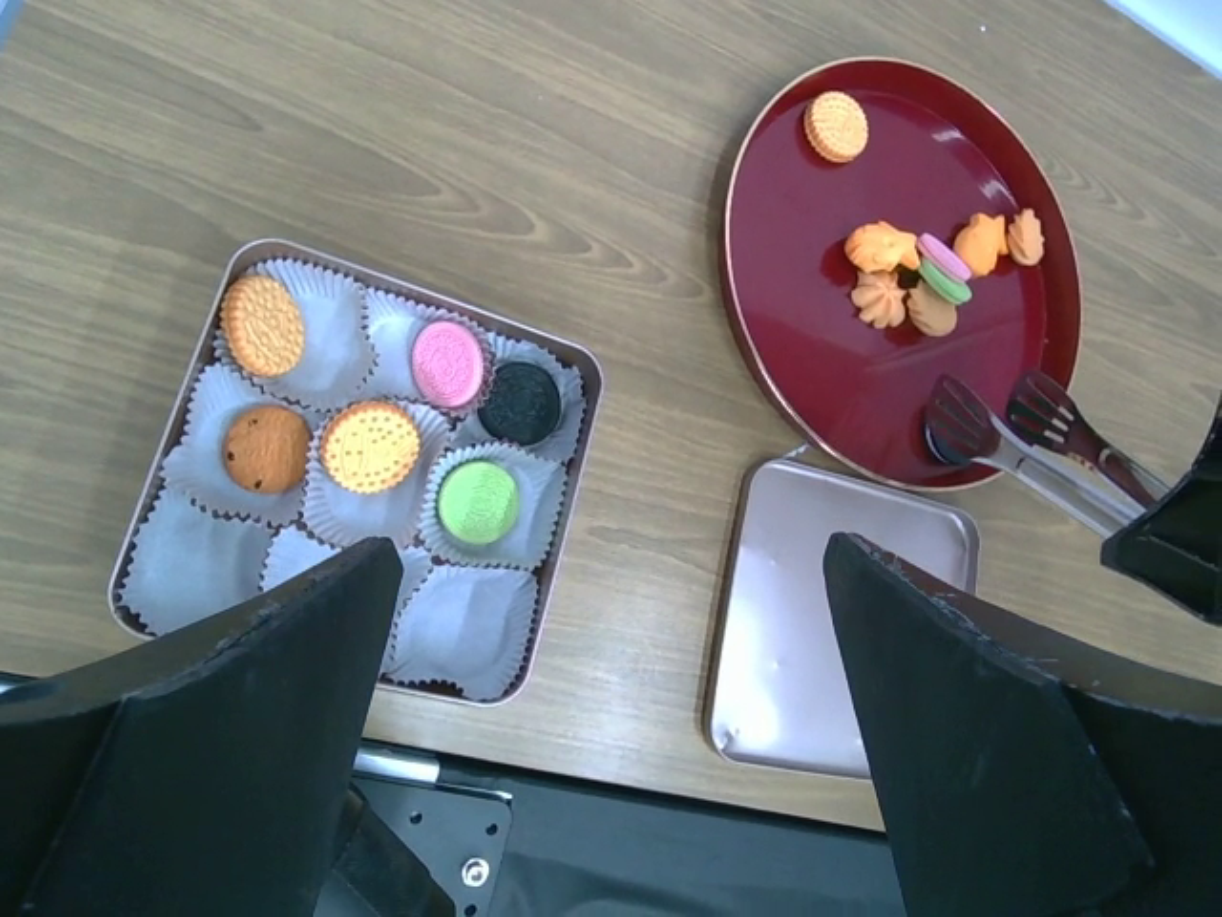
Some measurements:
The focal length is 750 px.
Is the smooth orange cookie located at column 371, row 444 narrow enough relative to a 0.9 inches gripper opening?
No
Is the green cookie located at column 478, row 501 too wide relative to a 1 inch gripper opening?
Yes
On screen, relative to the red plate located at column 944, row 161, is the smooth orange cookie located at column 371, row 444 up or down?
Down
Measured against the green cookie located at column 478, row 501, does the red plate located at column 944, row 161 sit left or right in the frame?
Right
